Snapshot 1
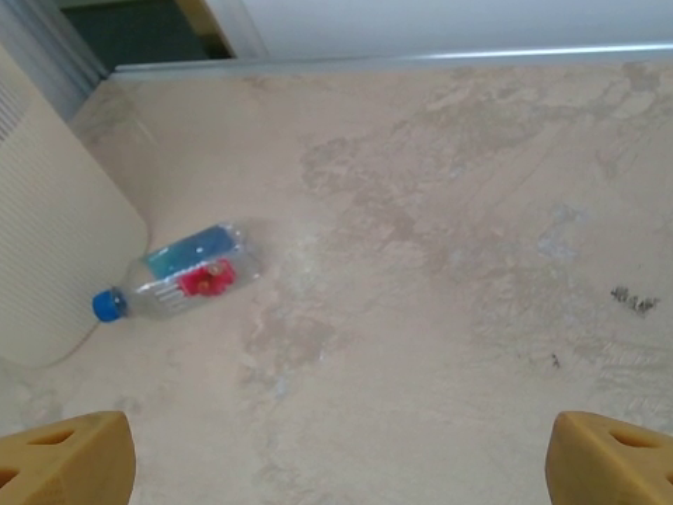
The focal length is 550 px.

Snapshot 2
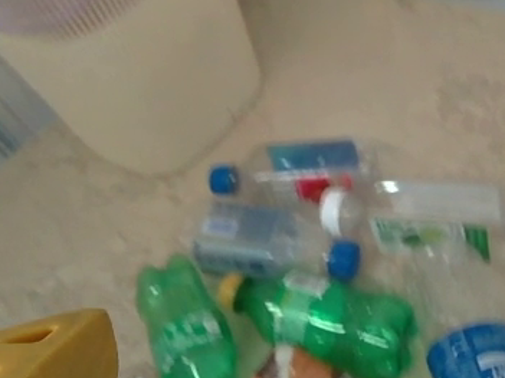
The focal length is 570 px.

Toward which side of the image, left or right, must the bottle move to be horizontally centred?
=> left
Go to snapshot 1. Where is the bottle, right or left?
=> left
